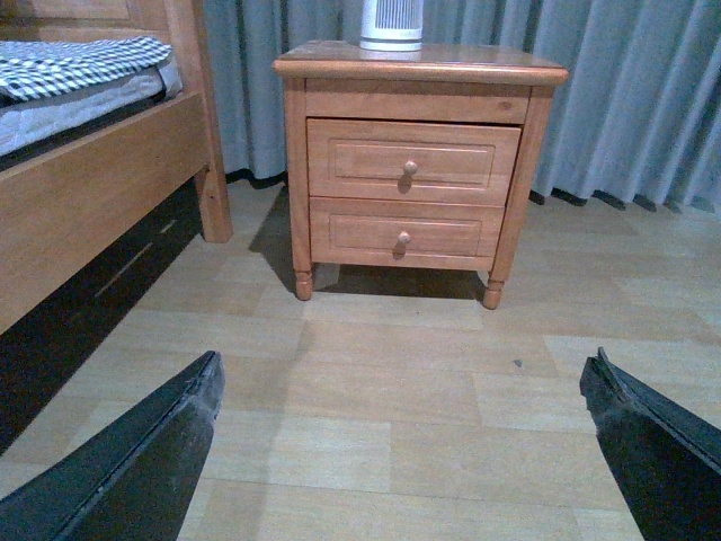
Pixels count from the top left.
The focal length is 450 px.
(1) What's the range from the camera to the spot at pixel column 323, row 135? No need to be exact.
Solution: approx. 77 cm
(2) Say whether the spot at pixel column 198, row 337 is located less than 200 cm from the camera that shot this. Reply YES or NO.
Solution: YES
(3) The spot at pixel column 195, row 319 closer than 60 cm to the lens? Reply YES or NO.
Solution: NO
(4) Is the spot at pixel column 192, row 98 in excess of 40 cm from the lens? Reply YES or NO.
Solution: YES
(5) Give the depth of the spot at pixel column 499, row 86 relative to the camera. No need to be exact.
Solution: approx. 72 cm
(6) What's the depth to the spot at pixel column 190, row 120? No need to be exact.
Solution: approx. 91 cm
